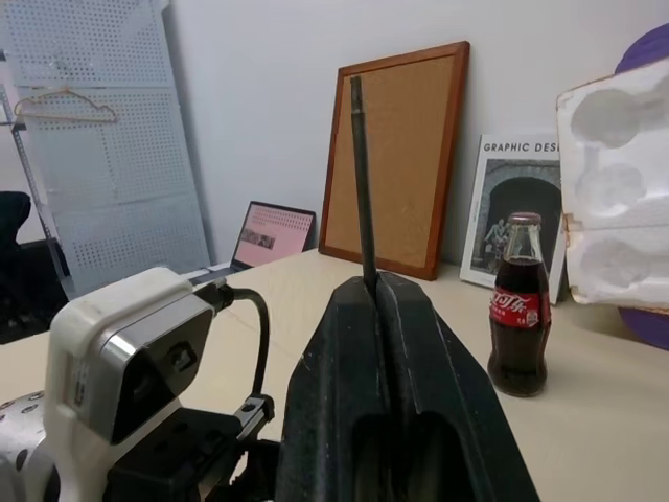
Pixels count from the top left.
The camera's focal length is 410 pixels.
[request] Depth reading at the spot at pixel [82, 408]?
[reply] 0.131 metres
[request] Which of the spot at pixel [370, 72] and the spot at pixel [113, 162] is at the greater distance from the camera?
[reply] the spot at pixel [113, 162]
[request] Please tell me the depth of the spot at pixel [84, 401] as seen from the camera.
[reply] 0.130 metres
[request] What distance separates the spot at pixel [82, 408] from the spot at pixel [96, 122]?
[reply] 1.392 metres
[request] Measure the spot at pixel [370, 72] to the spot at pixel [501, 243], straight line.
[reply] 0.394 metres
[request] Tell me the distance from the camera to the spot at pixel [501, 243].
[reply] 0.620 metres
